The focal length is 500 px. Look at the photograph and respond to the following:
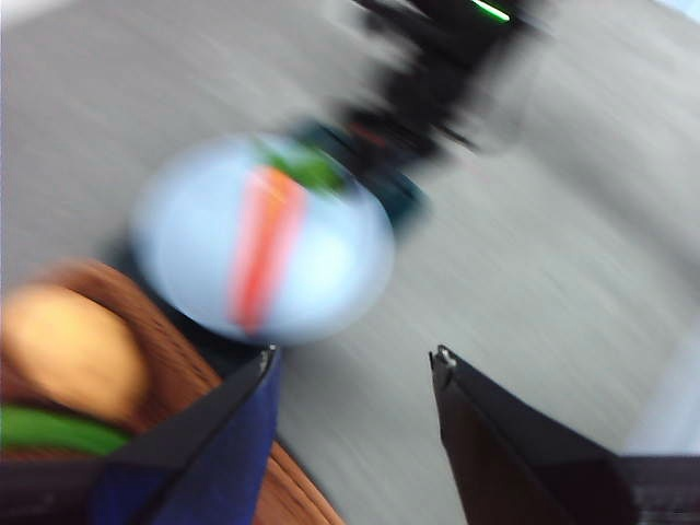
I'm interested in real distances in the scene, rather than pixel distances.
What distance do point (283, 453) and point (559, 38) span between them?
631 mm

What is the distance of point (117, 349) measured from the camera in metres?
0.333

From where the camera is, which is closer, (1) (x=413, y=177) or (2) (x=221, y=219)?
(2) (x=221, y=219)

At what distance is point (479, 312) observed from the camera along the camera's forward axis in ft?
1.435

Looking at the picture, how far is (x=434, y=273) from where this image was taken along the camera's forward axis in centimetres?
45.4

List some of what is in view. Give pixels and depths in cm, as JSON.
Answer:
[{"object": "carrot", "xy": [260, 246], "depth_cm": 44.4}]

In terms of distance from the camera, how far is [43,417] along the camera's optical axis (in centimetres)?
32.7

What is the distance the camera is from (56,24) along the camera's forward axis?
594 millimetres

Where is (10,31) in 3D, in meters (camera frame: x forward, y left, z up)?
(0.581, 0.410, 0.273)

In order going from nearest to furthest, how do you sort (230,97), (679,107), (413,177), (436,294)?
(436,294), (413,177), (230,97), (679,107)

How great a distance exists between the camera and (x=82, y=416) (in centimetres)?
33.3

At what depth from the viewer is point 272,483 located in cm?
31.7

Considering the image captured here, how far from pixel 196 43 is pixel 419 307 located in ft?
1.394

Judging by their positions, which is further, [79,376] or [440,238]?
[440,238]

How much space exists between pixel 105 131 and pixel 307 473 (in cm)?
39.6

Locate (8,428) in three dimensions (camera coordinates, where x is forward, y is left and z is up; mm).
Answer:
(324, 228, -108)

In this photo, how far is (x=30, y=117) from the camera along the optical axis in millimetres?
516

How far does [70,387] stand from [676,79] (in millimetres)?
746
